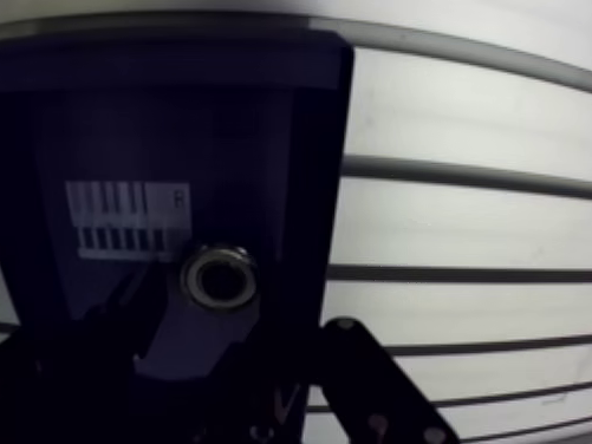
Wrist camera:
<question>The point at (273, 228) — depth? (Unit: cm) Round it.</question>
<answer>17 cm.</answer>
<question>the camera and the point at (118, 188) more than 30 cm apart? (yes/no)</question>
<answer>No.</answer>
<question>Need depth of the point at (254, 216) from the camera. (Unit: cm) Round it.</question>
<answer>17 cm.</answer>
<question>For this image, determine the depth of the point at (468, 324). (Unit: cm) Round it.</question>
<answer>22 cm.</answer>
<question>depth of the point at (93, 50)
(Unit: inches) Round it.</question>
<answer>4 in.</answer>
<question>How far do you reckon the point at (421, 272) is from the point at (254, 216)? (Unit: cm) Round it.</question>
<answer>8 cm.</answer>
